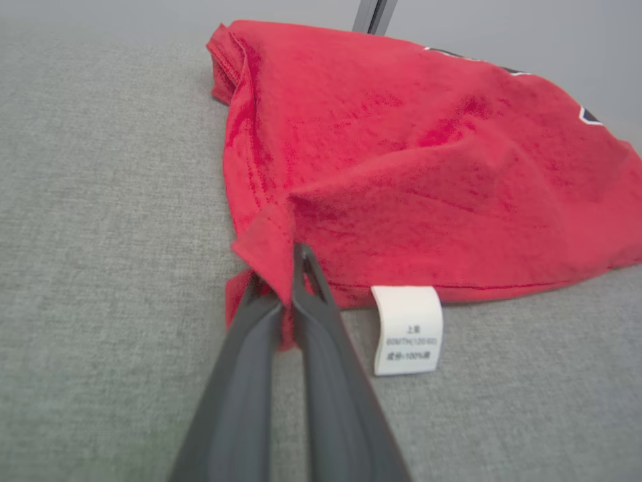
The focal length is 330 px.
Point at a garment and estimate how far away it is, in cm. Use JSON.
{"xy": [418, 159], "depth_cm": 13.7}
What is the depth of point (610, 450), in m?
0.114
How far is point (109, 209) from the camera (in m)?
0.137
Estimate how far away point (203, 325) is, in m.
0.114
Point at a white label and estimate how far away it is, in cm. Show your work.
Position in the image: (410, 305)
Edges: (406, 286), (410, 373)
Span in the image = √((410 - 406)² + (373 - 286)²) = 87 px
Physical span ≈ 3.0 cm
Distance from the camera = focal length · physical span / span in the image = 330 · 3.0 / 87 = 11.4 cm
